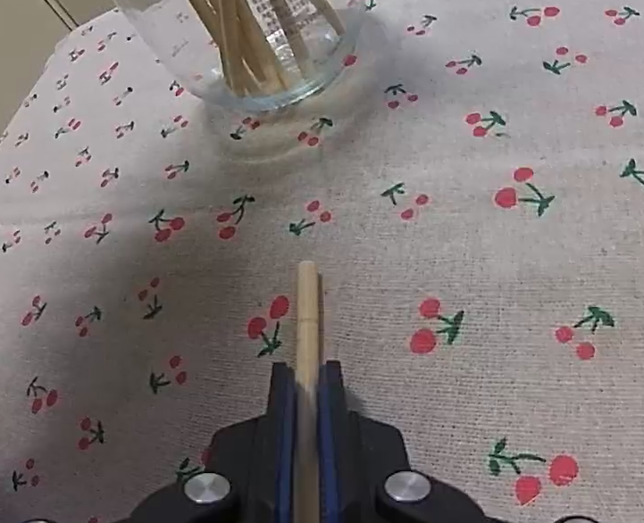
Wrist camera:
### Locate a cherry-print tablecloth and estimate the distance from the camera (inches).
x=617, y=186, 5.0 inches

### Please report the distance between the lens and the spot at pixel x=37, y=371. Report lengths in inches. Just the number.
7.1

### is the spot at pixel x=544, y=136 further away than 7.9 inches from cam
no

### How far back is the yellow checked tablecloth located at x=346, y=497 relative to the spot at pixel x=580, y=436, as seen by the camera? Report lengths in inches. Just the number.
yellow checked tablecloth not visible

